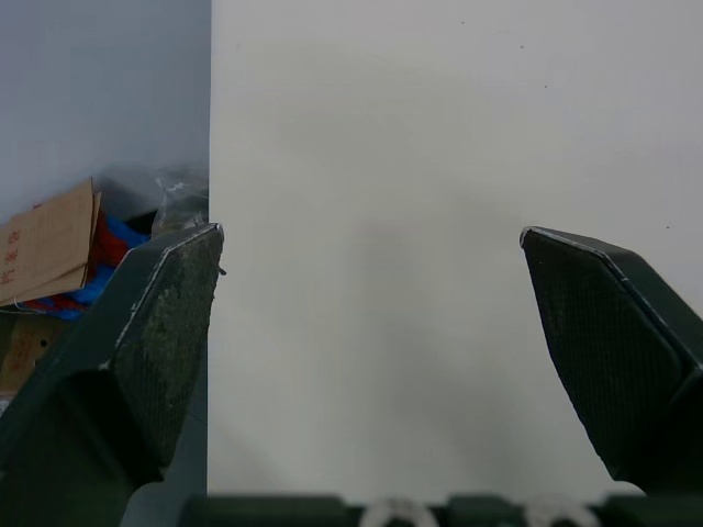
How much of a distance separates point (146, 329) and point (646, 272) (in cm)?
7.7

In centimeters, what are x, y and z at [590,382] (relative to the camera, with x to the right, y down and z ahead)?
(4.1, 2.1, 7.4)

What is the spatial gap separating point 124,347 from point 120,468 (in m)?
0.02

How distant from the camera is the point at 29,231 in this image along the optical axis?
85.7 cm

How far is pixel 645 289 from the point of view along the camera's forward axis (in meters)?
0.07

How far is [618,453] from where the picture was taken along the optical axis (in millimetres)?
67

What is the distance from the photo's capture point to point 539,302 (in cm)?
9.3

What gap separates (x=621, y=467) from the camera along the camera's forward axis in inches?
2.64

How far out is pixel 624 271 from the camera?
0.224 feet

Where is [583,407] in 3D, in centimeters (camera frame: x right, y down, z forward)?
(4.1, 2.6, 7.6)

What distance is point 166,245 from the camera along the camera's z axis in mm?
74

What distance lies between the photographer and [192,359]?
7.9cm

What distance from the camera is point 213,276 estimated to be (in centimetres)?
9.5

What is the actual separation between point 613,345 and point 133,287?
75 millimetres

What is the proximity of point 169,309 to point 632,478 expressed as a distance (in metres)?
0.08

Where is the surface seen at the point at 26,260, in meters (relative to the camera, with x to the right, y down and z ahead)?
(-0.629, -0.005, 0.828)
